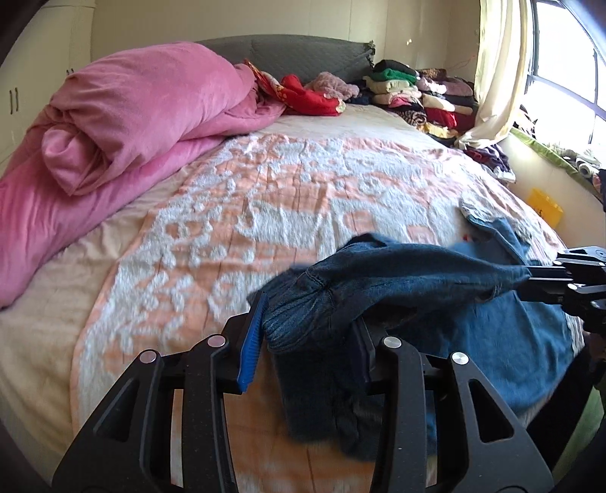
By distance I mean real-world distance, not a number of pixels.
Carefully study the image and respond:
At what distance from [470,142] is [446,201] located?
1456mm

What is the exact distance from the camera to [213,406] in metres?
0.047

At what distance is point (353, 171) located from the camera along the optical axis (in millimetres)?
449

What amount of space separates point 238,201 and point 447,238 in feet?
1.041

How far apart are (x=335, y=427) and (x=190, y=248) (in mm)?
241

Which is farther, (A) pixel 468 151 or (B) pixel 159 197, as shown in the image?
(A) pixel 468 151

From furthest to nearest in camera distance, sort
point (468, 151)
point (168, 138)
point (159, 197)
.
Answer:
1. point (468, 151)
2. point (159, 197)
3. point (168, 138)

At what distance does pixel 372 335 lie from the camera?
85 mm

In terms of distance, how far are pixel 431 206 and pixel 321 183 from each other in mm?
202

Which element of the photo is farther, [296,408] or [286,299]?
[296,408]

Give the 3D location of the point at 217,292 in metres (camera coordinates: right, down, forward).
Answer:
(-0.085, 0.050, 0.222)

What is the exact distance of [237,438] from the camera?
12.1cm

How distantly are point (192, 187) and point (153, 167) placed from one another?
0.107 m

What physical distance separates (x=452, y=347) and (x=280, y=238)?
225mm

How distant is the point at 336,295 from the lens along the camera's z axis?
0.107 meters

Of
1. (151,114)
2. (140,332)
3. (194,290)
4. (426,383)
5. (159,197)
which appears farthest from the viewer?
(159,197)

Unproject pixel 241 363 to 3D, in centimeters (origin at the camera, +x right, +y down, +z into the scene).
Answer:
(-2.0, 4.0, 6.9)

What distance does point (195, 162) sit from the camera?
1.624 feet

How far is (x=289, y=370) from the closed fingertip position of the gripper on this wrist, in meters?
0.058

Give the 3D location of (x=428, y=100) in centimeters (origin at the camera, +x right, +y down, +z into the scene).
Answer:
(97.5, -109.4, 137.0)

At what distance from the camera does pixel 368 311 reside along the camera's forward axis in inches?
4.06

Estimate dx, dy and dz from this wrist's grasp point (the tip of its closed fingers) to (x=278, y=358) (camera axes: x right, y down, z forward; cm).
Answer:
(-1.7, 4.8, 2.1)

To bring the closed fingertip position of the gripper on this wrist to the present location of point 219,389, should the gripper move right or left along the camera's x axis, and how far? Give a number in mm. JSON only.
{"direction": "left", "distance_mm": 25}

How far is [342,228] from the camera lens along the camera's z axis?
0.304m

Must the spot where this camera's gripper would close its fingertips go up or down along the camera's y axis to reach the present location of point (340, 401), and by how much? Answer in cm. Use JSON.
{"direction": "down", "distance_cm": 7.3}

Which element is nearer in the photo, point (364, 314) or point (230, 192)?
point (364, 314)

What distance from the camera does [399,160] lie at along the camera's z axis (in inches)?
21.11
